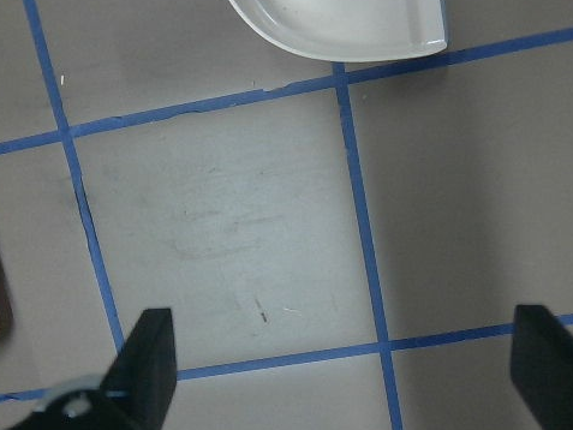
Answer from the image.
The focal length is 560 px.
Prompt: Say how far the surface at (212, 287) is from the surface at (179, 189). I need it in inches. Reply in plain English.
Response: The straight-line distance between the surface at (212, 287) and the surface at (179, 189) is 3.6 in.

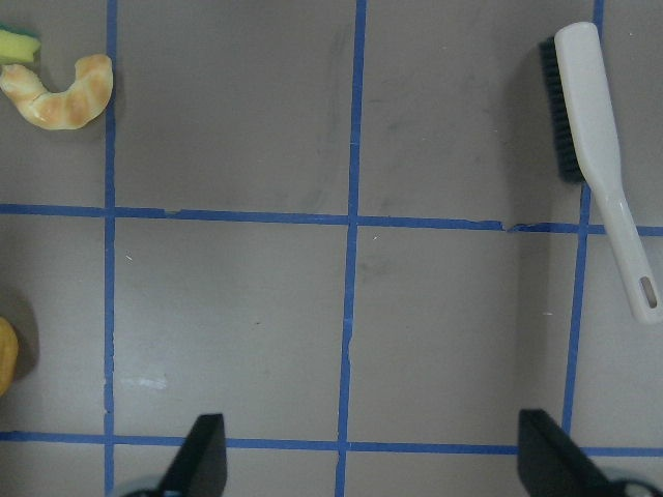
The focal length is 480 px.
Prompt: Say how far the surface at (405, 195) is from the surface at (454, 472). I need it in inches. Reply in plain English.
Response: The straight-line distance between the surface at (405, 195) and the surface at (454, 472) is 11.9 in.

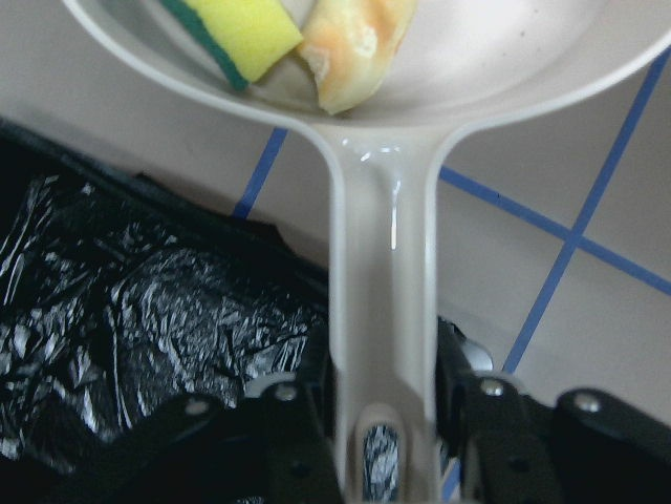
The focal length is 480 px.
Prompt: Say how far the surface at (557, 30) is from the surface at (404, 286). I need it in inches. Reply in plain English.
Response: The straight-line distance between the surface at (557, 30) and the surface at (404, 286) is 4.4 in.

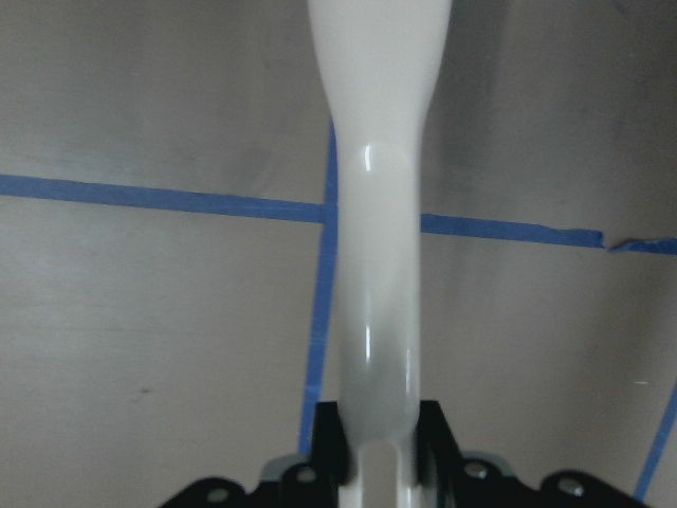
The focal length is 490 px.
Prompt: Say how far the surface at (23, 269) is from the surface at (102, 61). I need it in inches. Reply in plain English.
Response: The straight-line distance between the surface at (23, 269) and the surface at (102, 61) is 4.3 in.

